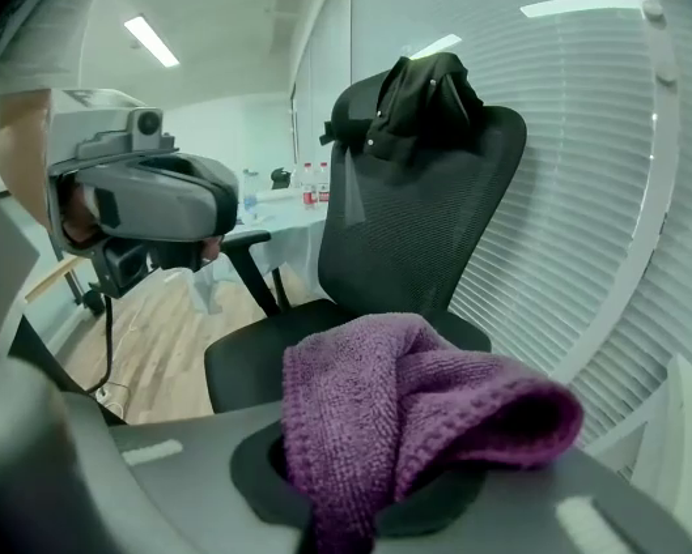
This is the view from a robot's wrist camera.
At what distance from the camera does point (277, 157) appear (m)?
3.553 m

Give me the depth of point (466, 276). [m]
0.437 m

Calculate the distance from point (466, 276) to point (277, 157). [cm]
423.4 cm

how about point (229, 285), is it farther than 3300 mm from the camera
no

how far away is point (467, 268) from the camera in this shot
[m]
0.431 m

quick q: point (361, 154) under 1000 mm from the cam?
yes

